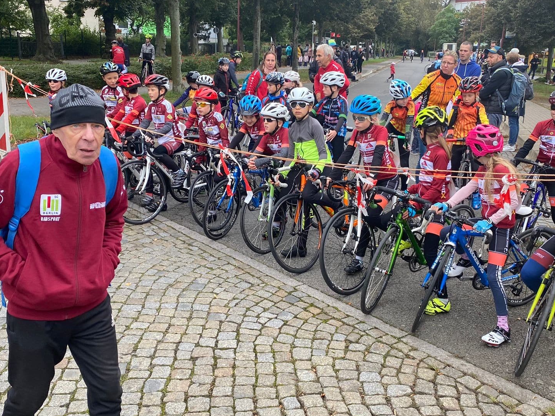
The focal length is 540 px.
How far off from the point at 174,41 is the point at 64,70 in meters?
4.99

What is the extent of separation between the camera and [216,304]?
5.24 m

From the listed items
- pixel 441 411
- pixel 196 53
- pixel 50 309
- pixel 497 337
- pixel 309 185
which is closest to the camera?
pixel 50 309

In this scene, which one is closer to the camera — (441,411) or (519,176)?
(441,411)

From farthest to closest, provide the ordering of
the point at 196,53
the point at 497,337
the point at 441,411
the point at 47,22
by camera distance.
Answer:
the point at 196,53 → the point at 47,22 → the point at 497,337 → the point at 441,411

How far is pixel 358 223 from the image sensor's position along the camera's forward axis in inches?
223

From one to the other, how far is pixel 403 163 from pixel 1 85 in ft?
19.9

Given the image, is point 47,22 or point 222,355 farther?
point 47,22

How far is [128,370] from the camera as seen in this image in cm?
411

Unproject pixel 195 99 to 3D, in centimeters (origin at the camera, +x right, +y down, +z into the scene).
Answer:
(-123, -164, 819)

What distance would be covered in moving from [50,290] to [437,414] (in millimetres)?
2669

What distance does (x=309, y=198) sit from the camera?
6079 millimetres

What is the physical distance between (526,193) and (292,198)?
306cm

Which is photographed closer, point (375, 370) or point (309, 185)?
point (375, 370)

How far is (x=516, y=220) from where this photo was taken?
20.7ft

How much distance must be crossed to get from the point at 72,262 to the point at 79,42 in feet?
147

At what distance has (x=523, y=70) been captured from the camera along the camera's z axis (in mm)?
13423

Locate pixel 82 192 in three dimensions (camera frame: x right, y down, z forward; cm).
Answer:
(-93, -7, 260)

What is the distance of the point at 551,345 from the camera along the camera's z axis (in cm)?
466

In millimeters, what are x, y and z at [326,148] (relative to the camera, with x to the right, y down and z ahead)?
(579, -705, 6380)

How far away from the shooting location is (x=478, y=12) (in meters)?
72.9

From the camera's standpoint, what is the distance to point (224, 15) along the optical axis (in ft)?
163

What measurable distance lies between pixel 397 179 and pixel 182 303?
3176 millimetres
